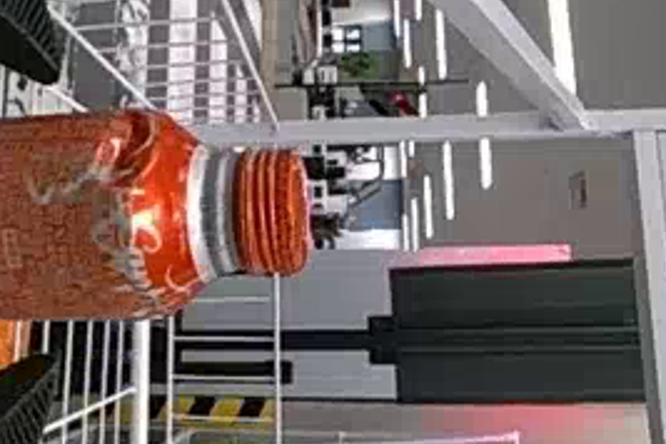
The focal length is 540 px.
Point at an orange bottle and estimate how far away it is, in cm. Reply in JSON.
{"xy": [58, 215], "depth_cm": 13.9}
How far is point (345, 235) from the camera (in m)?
7.917
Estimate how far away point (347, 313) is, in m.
2.078
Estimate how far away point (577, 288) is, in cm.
122.9
